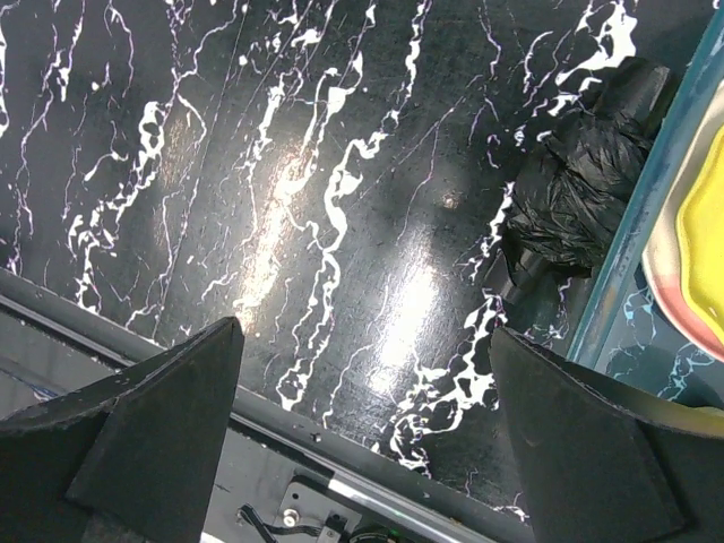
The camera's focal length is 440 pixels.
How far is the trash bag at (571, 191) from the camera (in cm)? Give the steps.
True span ≈ 14.4 cm
Endpoints: (531, 286), (629, 58)
Span in the image = √((629 - 531)² + (286 - 58)²) = 248 px
Depth = focal length × true span / span in the image = 440 × 14.4 / 248 = 25.5 cm
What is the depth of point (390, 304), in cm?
34.7
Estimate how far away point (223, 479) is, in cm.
41.1
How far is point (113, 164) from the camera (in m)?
0.377
